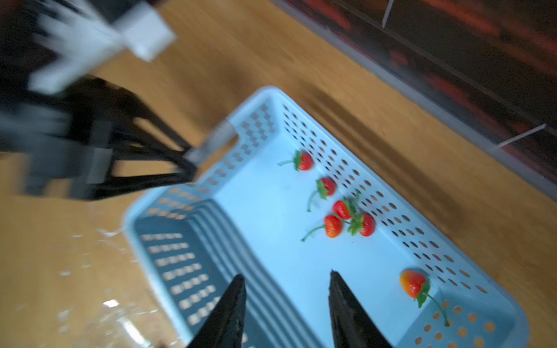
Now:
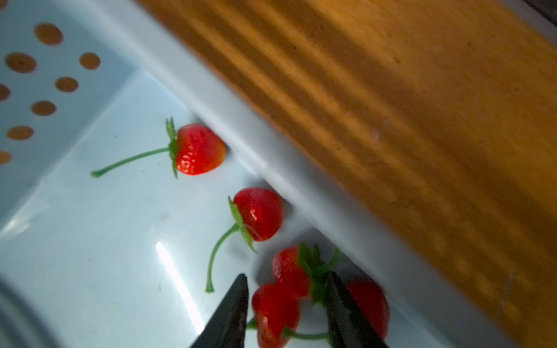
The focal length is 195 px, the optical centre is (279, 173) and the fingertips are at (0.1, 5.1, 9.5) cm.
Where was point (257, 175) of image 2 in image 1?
[325, 174]
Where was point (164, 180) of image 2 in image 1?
[290, 172]
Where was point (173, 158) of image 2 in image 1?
[296, 164]
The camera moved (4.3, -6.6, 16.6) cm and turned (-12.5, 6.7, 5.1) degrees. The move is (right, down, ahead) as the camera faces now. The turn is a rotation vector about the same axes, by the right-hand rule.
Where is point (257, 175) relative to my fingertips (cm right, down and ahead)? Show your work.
Match in image 1: (325, 174)
Lens distortion: small
Without the rotation = (325, 174) rotated by (12.5, -6.7, -5.1) degrees = (300, 128)
Parallax in y = 128 - 175 = -47 px
Pixels from centre = 128 - 173 = -45 px
Depth = (focal length × move down - pixels from centre × move ahead) / parallax = (195 × (-6.6) - (-45) × 16.6) / (-47) = (-1287 - (-747)) / (-47) = -540 / (-47) = 11.5 cm
Right of the camera = (x - centre x) × depth / focal length = (257 - 279) × 11.5 / 195 = -1.3 cm
Down from the camera = (y - centre y) × depth / focal length = (175 - 173) × 11.5 / 195 = 0.1 cm
Offset = (right, down, depth) - fingertips = (-1.3, 0.1, 11.5) - (0.1, 5.1, 9.5) = (-1.4, -5.0, 2.0) cm
Between the fingers? no
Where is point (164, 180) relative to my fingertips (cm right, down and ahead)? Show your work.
Match in image 1: (290, 172)
Lens distortion: small
Without the rotation = (290, 172) rotated by (12.5, -6.7, -5.1) degrees = (265, 129)
Parallax in x = 265 - 164 = 101 px
Pixels from centre = 265 - 279 = -14 px
Depth = (focal length × move right - pixels from centre × move ahead) / parallax = (195 × 4.3 - (-14) × 16.6) / 101 = (838.5 - (-232.4)) / 101 = 1070.9 / 101 = 10.6 cm
Right of the camera = (x - centre x) × depth / focal length = (164 - 279) × 10.6 / 195 = -6.3 cm
Down from the camera = (y - centre y) × depth / focal length = (180 - 173) × 10.6 / 195 = 0.4 cm
Offset = (right, down, depth) - fingertips = (-6.3, 0.4, 10.6) - (0.1, 5.1, 9.5) = (-6.4, -4.7, 1.1) cm
Between the fingers? no
